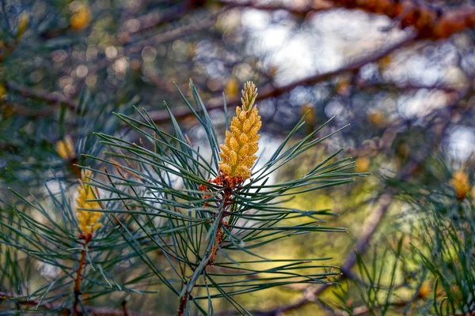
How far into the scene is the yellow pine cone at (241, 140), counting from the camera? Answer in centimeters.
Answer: ~27.5 cm
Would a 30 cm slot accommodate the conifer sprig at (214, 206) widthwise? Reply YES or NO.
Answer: YES
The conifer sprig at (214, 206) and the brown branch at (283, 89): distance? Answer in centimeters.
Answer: ~31.9 cm
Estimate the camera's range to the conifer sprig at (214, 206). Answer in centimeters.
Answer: ~28.8 cm
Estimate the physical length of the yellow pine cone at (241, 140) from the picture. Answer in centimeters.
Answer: ~4.4 cm
